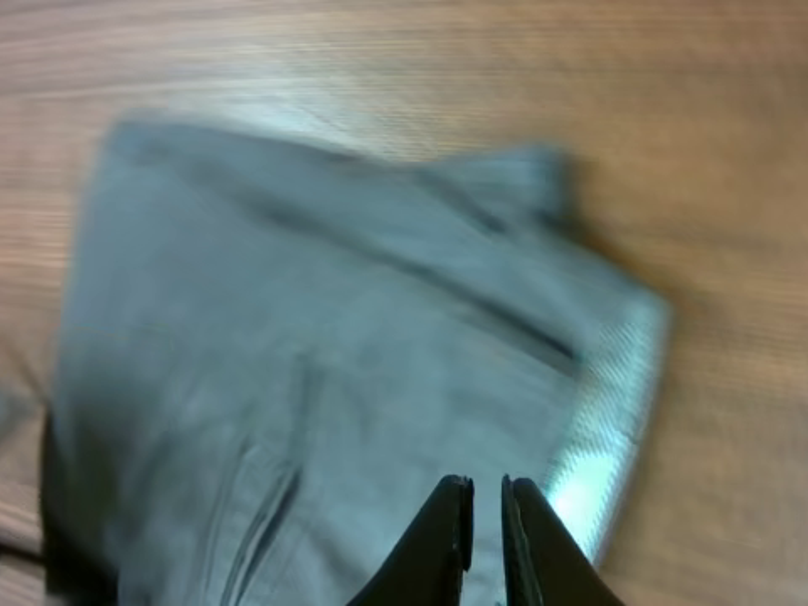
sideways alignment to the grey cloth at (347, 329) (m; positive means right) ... -0.064
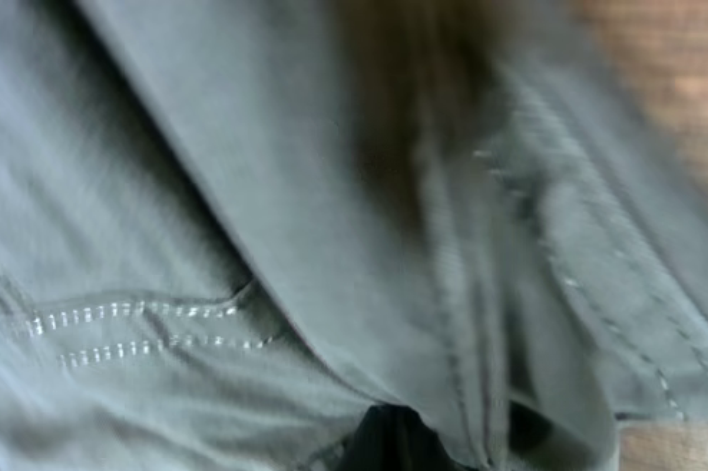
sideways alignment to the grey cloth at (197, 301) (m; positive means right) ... -0.045
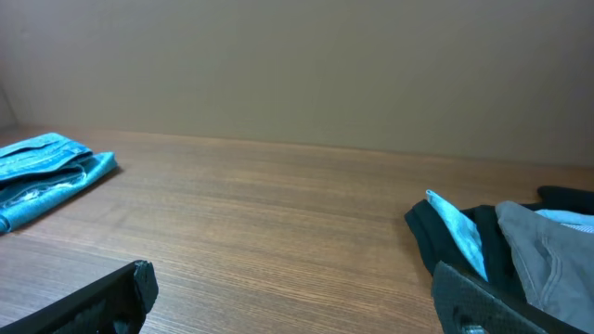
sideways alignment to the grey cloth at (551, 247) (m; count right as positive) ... 0.274
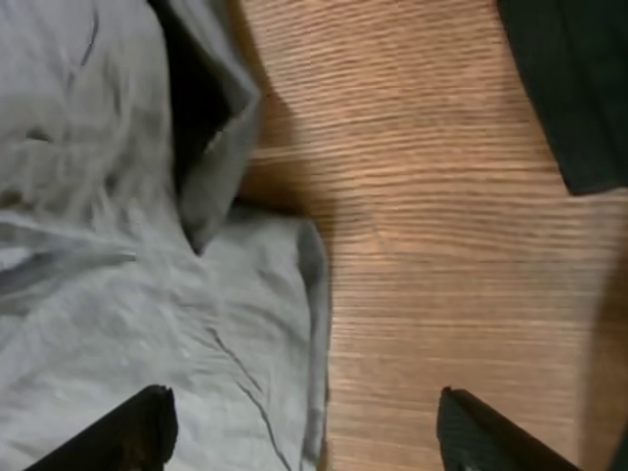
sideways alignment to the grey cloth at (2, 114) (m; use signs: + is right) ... -0.136
